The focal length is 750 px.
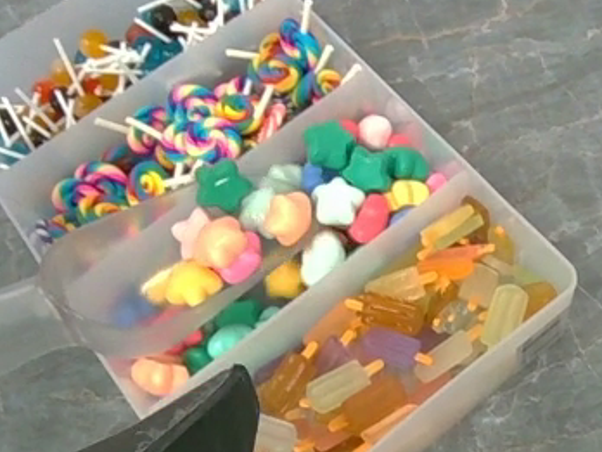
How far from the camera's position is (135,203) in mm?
387

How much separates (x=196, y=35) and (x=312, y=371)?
0.201 m

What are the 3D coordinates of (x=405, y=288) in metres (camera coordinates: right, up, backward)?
(0.046, -0.027, -0.324)

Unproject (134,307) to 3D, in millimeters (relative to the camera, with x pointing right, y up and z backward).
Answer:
(-72, -37, -350)

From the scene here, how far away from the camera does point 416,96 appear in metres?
0.414

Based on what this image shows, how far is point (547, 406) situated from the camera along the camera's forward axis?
1.046 ft

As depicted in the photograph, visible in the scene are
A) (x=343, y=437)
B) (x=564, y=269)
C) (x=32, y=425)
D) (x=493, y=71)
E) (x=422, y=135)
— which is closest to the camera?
(x=564, y=269)

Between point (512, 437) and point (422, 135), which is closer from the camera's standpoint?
point (512, 437)

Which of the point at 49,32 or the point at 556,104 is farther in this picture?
the point at 49,32

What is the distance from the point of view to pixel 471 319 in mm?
311

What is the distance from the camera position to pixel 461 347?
1.024ft

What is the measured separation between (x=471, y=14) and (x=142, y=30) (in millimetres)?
182

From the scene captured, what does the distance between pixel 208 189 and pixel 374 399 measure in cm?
12.1

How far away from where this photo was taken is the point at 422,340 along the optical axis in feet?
1.056

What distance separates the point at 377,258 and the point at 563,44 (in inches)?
7.07

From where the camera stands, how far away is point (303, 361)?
1.075 feet

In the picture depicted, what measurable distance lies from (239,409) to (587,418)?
9.00 inches

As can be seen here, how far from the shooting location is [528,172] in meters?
0.376

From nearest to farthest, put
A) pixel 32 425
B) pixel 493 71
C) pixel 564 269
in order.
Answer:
pixel 564 269
pixel 32 425
pixel 493 71

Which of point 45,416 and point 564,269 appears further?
point 45,416

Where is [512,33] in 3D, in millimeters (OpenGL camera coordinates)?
(120, 109, -419)

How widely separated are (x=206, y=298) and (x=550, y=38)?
0.237 m

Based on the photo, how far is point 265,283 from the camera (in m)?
0.343
